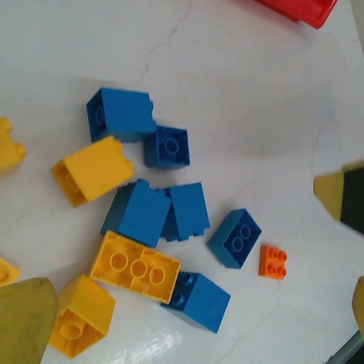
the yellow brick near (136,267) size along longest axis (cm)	6.2
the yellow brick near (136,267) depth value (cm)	21.5
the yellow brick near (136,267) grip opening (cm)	3.1
